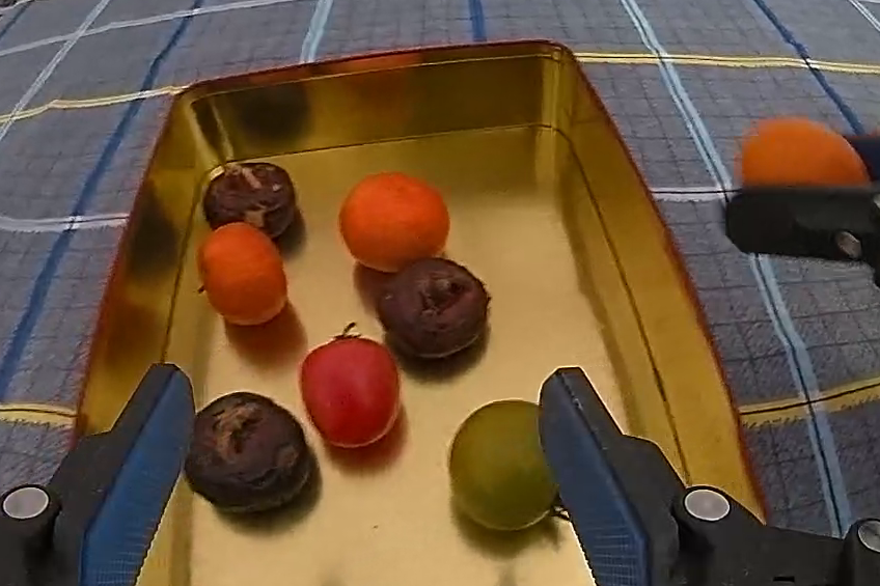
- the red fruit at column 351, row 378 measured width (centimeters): 3.0
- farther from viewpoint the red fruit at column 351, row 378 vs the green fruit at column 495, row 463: red fruit
